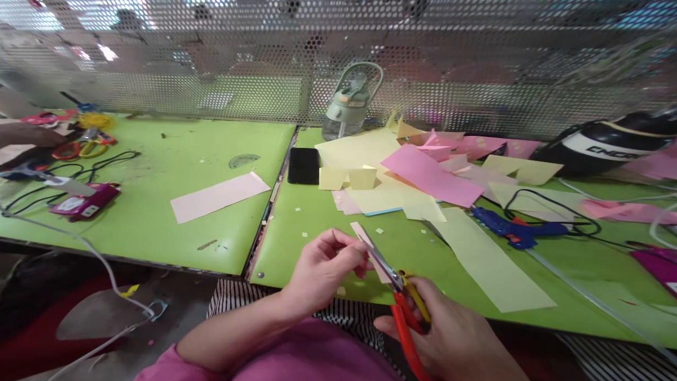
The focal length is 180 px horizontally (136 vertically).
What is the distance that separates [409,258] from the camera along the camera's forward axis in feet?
1.100

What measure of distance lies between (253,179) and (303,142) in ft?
0.793

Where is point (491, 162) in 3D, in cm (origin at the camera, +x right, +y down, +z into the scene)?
(35.4, -9.0, 55.4)

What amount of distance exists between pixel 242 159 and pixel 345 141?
29.3cm

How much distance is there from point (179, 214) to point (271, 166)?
0.810ft

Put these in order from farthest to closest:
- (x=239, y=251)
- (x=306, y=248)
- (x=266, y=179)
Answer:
(x=266, y=179) > (x=239, y=251) > (x=306, y=248)

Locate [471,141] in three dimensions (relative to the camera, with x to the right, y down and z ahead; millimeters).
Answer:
(335, -172, 590)

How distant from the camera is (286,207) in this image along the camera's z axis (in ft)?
1.134

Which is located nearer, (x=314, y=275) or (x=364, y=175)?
(x=314, y=275)

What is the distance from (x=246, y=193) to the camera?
32.7 cm

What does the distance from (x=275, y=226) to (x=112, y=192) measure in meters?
0.388

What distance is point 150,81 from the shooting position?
65.9cm

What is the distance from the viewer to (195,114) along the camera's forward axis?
525mm

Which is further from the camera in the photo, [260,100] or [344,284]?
[260,100]

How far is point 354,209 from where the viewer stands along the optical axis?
14.80 inches

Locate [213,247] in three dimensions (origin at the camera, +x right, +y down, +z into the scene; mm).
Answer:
(-206, 128, 250)

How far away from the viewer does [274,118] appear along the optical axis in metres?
0.578

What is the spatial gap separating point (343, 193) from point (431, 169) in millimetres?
209

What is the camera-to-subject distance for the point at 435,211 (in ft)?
1.373

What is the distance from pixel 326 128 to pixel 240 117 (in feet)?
1.062

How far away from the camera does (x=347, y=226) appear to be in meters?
0.350

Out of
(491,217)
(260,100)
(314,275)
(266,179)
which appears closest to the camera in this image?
(314,275)

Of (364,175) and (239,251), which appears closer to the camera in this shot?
(239,251)
